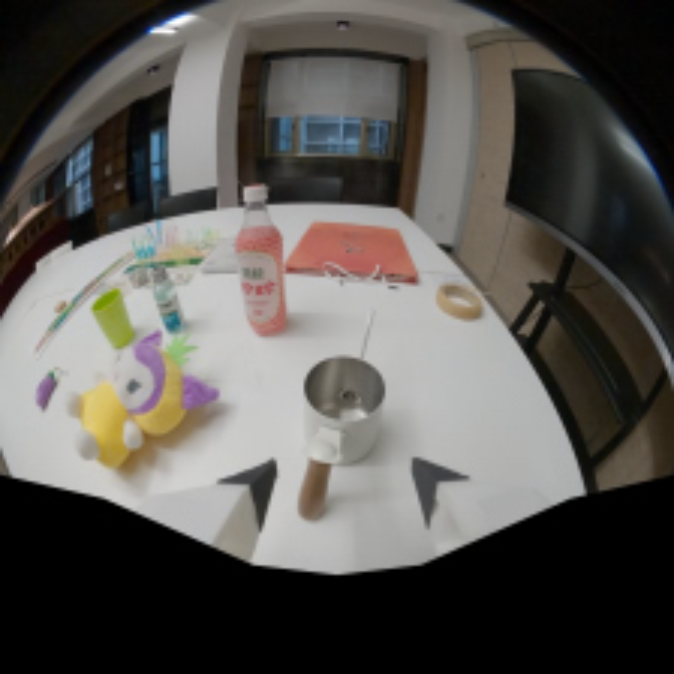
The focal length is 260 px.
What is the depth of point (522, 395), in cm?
32.4
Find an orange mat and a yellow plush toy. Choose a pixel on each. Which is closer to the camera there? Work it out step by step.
Orange mat: at (353, 248), depth ~ 66.6 cm
Yellow plush toy: at (127, 407), depth ~ 20.8 cm
Depths: 20.8 < 66.6
Answer: yellow plush toy
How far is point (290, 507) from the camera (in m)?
0.213
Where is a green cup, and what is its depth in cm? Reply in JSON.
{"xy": [112, 317], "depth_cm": 32.2}
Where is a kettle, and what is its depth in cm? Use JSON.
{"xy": [344, 407], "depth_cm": 29.3}
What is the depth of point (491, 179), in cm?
173.9
